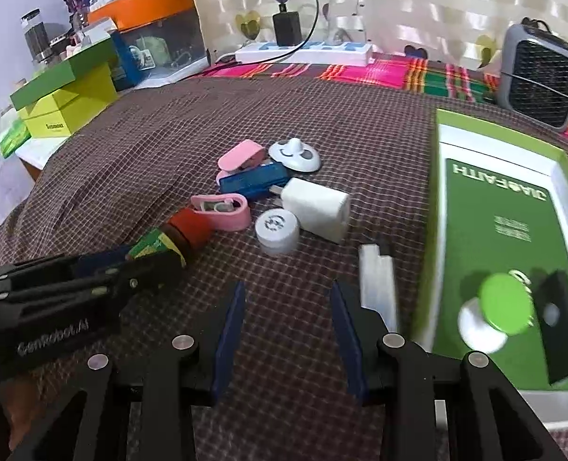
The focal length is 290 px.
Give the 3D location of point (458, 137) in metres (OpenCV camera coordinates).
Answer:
(0.158, -0.082, 0.218)

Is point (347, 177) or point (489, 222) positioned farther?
point (347, 177)

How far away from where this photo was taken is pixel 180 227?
0.175 m

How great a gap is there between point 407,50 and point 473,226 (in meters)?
0.426

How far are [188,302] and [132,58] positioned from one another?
0.610 m

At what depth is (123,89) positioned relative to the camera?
0.524 m

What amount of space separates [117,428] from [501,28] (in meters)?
0.604

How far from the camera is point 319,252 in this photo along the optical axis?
0.182 metres

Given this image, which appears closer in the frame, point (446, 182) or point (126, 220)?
point (446, 182)

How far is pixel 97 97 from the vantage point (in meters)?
0.435

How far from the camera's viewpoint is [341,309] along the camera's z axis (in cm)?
9.4

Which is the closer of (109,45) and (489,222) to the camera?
(489,222)

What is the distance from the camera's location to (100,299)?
92mm

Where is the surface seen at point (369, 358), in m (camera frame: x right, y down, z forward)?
(0.023, 0.036, 0.072)

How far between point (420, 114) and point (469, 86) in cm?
16.7

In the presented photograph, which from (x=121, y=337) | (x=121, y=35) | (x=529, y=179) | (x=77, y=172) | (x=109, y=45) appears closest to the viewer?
(x=121, y=337)

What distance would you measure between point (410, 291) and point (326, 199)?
7.3cm

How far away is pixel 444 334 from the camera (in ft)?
0.426

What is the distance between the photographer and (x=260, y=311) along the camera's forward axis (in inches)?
6.29

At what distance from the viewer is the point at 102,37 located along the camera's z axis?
1.376 feet

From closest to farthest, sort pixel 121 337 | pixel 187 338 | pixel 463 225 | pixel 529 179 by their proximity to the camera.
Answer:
pixel 187 338 < pixel 121 337 < pixel 463 225 < pixel 529 179

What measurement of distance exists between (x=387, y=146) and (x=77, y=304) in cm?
25.8

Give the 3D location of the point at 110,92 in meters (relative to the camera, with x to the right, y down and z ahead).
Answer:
(-0.352, -0.272, 0.460)
